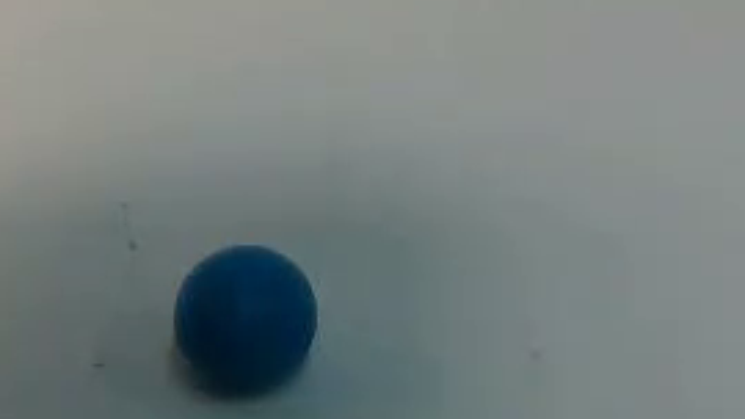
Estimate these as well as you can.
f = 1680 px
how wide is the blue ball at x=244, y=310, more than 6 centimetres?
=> no
